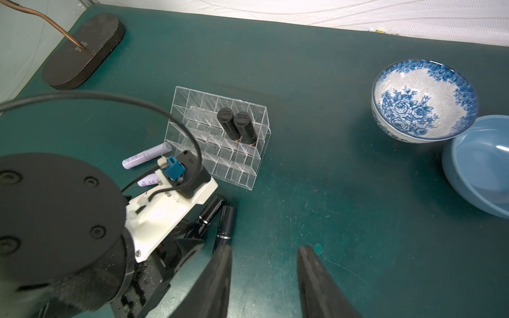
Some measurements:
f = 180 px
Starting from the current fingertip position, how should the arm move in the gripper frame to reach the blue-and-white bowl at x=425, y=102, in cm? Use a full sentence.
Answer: Expressed in the hand's own frame, the displacement to the blue-and-white bowl at x=425, y=102 is 24.5 centimetres to the right, 3.5 centimetres up and 21.1 centimetres forward.
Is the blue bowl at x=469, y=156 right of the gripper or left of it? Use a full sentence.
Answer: From the hand's current position, the blue bowl at x=469, y=156 is to the right.
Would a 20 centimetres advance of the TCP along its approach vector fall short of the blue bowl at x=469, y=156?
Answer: nope
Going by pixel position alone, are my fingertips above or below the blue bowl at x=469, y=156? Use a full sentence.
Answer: The fingertips appear below the blue bowl at x=469, y=156 in the shot.
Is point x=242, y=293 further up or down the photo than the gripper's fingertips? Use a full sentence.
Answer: Point x=242, y=293 is further down in the photo.
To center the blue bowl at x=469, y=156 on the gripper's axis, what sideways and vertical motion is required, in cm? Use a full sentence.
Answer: The gripper should go 28.5 centimetres to the right and 2.2 centimetres down.
